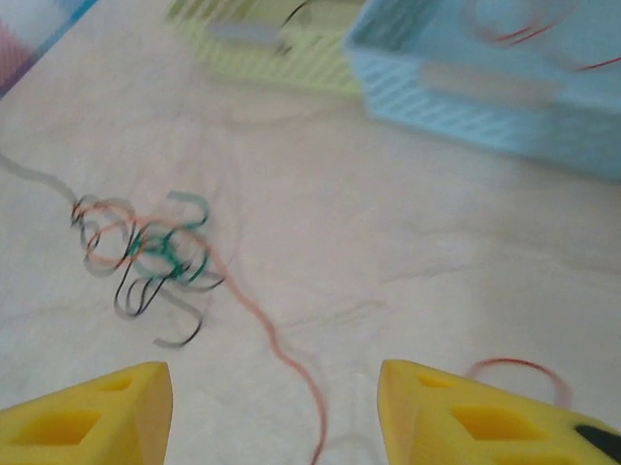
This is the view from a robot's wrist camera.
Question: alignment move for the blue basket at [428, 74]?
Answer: The move is 100mm to the right and 38mm up.

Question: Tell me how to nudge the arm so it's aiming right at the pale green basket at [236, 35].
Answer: Roughly 29mm to the left and 55mm up.

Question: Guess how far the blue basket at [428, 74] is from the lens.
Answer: I'd estimate 269mm.

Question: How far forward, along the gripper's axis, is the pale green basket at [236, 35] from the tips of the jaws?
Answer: Around 331mm to go.

